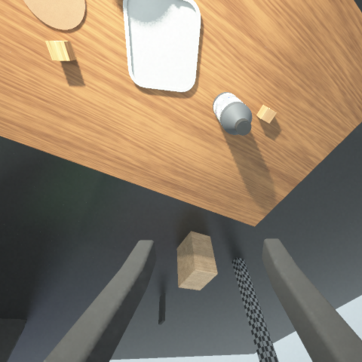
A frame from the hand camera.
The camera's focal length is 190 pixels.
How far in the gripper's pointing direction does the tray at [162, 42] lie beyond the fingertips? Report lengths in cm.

38.2 cm

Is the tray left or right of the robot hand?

left

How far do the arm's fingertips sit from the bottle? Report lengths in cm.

32.5 cm

